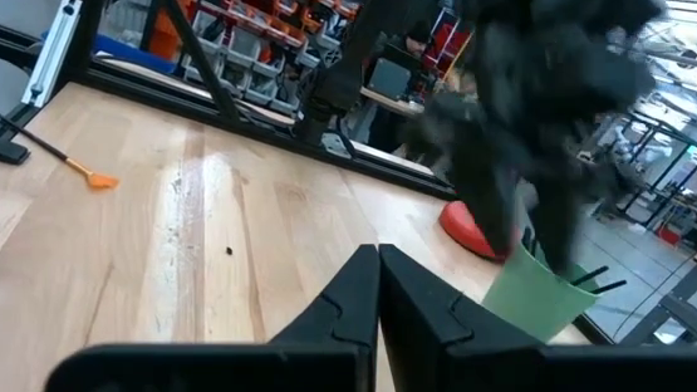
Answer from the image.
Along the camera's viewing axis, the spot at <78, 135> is 429 mm out.
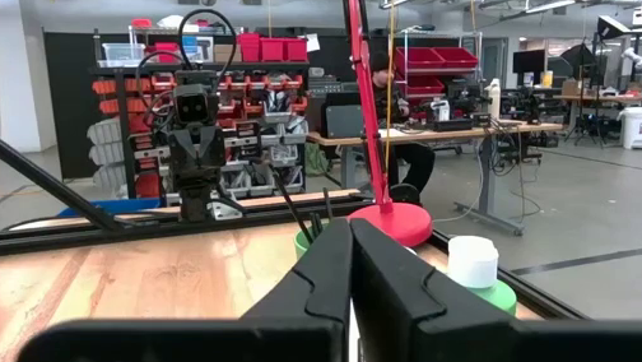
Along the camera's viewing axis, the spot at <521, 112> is 2796 mm out.
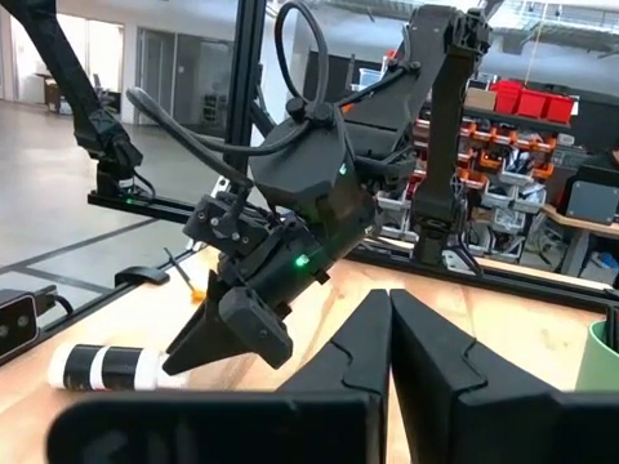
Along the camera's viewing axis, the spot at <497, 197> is 1986 mm out.
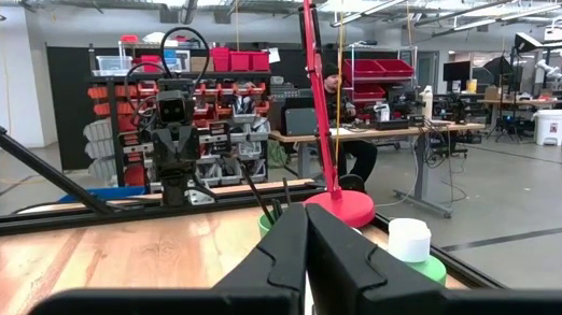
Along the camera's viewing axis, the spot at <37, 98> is 4435 mm out.
